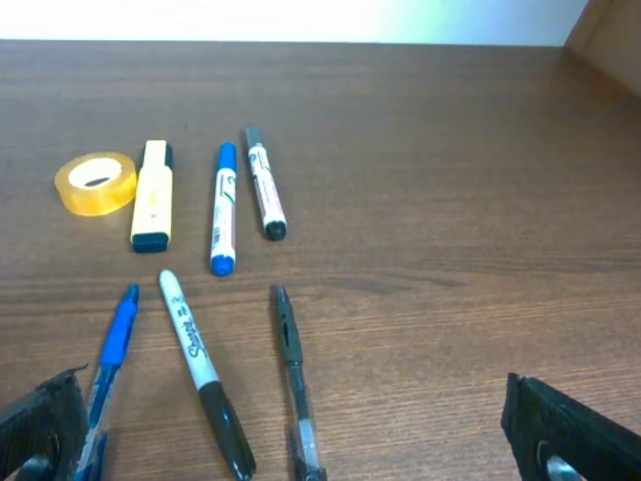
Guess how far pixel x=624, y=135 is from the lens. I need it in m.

0.487

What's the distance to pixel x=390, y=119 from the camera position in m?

0.457

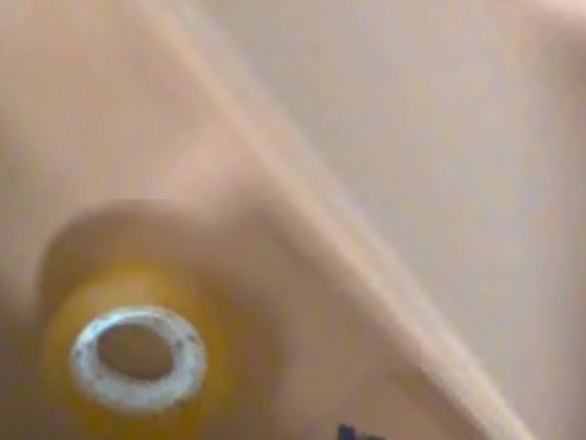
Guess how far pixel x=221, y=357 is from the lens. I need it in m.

0.277

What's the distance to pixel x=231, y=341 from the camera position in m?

0.277

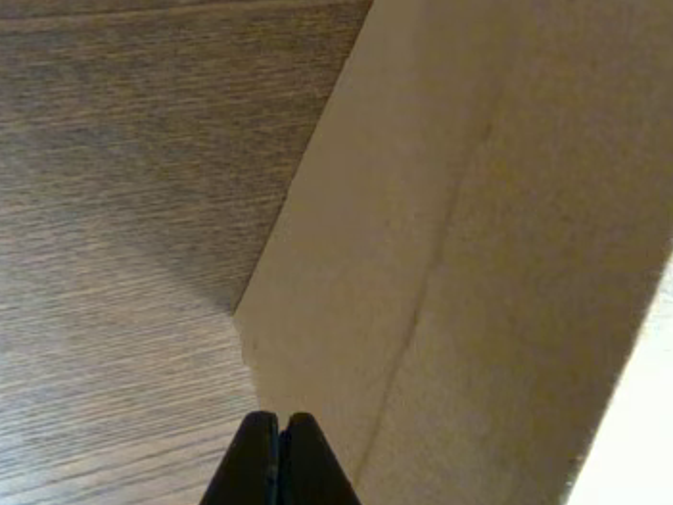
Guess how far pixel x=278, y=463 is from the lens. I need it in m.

0.079

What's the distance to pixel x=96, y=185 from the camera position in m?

0.163

